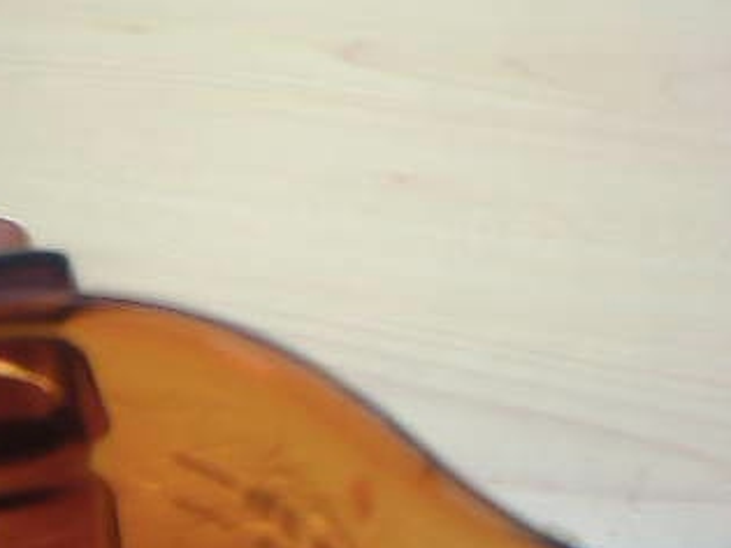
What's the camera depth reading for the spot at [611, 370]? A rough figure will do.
33 centimetres.
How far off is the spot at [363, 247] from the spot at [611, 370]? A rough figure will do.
9 centimetres.
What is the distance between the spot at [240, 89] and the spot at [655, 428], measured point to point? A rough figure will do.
20 centimetres.
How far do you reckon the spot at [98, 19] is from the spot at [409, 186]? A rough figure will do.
17 centimetres.
